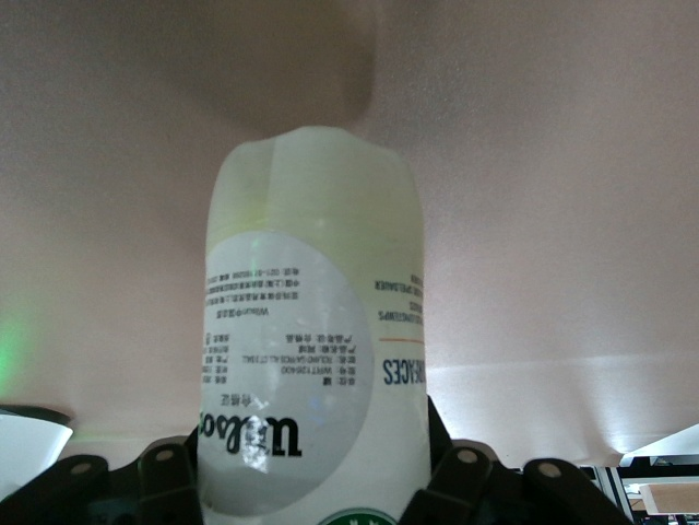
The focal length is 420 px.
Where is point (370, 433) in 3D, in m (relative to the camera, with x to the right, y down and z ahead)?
(0.004, 0.040, 0.102)

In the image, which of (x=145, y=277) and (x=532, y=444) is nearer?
(x=145, y=277)

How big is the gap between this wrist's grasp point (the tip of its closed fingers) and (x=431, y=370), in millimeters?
294

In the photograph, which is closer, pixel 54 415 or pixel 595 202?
pixel 595 202

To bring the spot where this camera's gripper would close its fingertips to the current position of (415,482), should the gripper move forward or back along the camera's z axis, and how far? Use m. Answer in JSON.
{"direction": "back", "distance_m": 0.055}

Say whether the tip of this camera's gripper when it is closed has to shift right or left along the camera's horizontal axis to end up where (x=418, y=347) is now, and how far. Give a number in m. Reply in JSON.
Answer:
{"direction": "right", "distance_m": 0.029}

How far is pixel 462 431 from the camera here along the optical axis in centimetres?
68.3

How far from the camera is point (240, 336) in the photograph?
10.5cm

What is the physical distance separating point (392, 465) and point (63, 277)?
0.874 feet

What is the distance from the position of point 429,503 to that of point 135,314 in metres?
0.30

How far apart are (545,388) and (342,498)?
47.7 cm

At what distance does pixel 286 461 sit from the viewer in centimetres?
9.7

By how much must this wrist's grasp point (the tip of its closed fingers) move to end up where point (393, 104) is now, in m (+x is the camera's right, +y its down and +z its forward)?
(0.027, -0.128, 0.007)

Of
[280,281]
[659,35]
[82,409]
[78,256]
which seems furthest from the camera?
[82,409]

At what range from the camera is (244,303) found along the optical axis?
0.11 m

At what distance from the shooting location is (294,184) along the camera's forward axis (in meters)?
0.11

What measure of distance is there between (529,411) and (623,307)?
315 millimetres

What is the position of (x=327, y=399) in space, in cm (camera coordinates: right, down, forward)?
(-0.6, 3.1, 10.0)

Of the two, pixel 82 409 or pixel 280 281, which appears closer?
pixel 280 281

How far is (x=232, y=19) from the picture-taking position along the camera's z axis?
142mm

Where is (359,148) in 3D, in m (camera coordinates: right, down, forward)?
(0.002, -0.033, 0.118)

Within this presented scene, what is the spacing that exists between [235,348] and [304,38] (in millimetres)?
110

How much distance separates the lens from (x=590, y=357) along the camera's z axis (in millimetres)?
419

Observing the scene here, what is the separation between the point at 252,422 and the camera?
0.328ft

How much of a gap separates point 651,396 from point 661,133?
1.604 ft

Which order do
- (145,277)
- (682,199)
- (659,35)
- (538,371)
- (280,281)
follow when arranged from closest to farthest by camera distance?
(280,281) < (659,35) < (682,199) < (145,277) < (538,371)

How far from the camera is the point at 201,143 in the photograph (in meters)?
0.19
